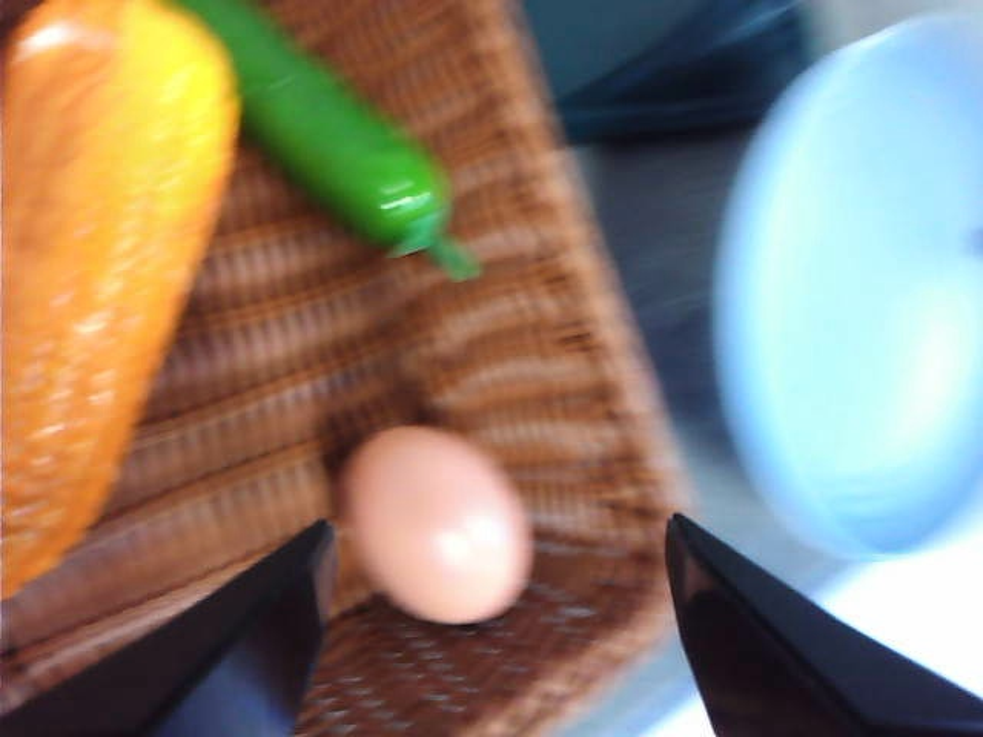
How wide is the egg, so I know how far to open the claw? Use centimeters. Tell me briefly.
Probably around 4.6 cm.
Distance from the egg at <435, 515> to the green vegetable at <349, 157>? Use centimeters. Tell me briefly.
Roughly 9.8 cm.
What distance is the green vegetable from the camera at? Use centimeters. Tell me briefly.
Close to 18.5 cm.
